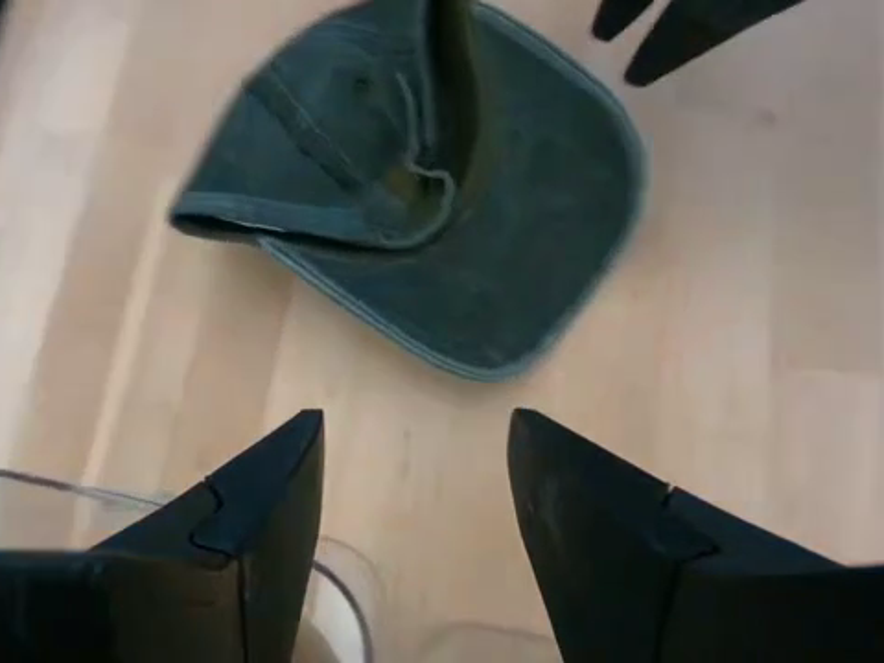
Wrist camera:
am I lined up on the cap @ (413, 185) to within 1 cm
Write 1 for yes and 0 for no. 0
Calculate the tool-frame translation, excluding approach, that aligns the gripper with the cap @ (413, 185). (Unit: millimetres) right 15 mm / up 24 mm
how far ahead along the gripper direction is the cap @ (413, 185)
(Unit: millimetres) about 224 mm
